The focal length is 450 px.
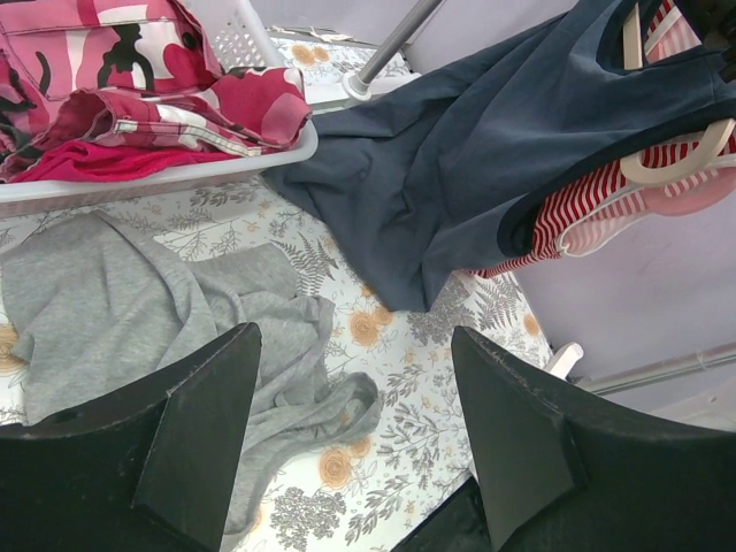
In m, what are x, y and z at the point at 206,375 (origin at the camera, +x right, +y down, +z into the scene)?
(-0.034, 0.021, 0.100)

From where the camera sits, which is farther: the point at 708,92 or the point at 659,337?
the point at 659,337

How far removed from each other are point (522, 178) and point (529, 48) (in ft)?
0.651

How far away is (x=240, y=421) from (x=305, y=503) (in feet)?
1.242

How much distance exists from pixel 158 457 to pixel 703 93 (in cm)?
46.8

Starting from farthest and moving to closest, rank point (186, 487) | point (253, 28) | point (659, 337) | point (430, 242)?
1. point (659, 337)
2. point (430, 242)
3. point (253, 28)
4. point (186, 487)

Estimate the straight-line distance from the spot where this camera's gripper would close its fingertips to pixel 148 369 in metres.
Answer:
0.310

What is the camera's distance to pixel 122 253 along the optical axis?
404 mm

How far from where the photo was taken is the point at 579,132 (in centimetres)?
46.2

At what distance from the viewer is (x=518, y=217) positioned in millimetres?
482

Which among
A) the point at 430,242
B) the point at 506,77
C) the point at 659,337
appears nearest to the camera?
the point at 506,77

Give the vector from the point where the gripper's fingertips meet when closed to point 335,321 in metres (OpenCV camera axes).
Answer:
(-0.028, 0.033, 0.412)

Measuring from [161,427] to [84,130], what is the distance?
0.345 meters

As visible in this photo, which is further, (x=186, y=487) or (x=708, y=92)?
(x=708, y=92)

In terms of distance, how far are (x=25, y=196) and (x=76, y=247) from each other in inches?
3.63

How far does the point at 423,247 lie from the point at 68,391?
0.471 m

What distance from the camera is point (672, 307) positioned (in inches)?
27.34

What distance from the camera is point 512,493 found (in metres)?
0.094

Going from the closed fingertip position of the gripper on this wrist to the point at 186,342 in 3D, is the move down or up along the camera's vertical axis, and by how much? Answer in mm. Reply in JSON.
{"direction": "down", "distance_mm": 36}

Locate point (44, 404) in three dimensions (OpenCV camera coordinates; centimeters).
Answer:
(-24.6, 9.7, 34.8)

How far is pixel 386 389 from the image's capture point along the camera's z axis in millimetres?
569

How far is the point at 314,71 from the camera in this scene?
71.7 centimetres

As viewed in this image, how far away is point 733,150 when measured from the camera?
1.140 ft

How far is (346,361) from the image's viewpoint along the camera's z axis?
550 mm

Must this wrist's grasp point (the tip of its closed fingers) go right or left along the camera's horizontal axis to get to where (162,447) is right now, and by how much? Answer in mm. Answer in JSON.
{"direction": "left", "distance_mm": 33}

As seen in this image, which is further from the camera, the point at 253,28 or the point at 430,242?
the point at 430,242

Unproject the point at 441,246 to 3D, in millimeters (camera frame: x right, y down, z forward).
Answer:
(106, -43, 585)
